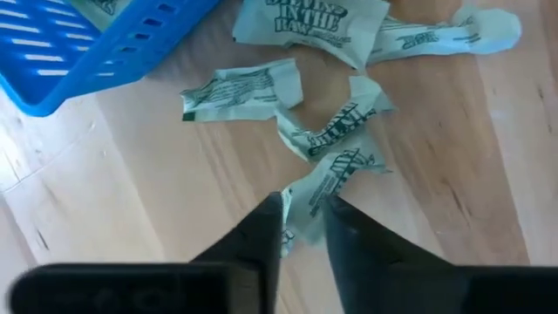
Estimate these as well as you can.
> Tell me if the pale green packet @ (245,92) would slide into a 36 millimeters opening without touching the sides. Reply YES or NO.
YES
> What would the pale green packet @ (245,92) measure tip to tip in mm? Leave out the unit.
56
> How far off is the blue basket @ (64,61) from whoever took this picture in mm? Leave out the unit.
113
